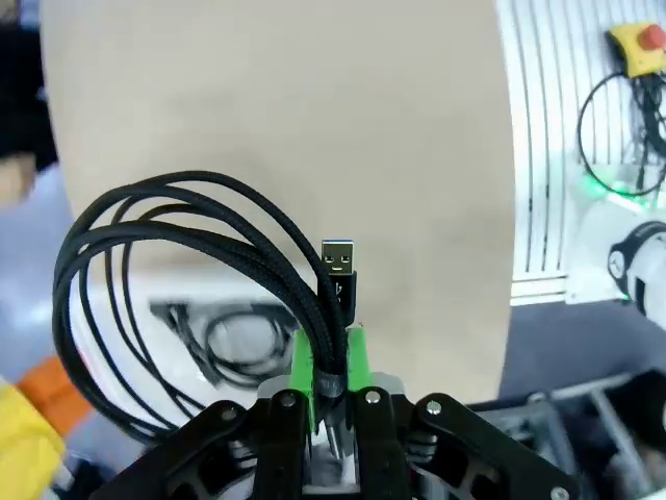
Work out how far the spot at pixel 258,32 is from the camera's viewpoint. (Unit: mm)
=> 353
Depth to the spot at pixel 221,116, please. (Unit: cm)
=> 39.5
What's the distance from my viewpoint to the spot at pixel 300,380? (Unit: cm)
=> 12.7
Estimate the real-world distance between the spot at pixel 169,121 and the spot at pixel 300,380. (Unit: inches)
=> 15.3
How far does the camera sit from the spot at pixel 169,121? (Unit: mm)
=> 403
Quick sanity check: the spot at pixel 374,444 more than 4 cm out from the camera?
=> Yes
